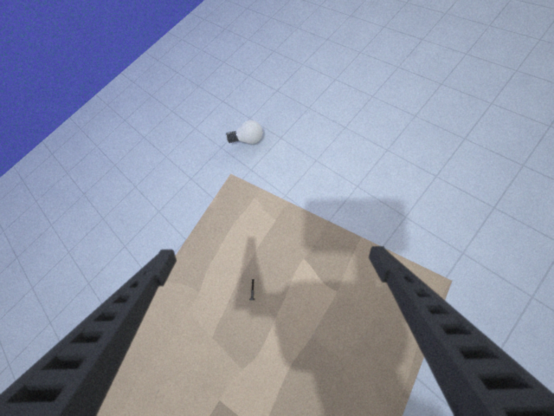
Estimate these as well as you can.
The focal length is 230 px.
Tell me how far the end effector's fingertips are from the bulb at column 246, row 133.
Around 19.2 centimetres to the bulb at column 246, row 133.

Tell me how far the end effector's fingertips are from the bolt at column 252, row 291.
Around 12.7 centimetres to the bolt at column 252, row 291.

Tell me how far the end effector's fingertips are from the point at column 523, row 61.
Around 37.3 centimetres to the point at column 523, row 61.

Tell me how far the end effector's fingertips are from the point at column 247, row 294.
Around 13.3 centimetres to the point at column 247, row 294.

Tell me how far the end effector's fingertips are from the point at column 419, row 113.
Around 26.0 centimetres to the point at column 419, row 113.

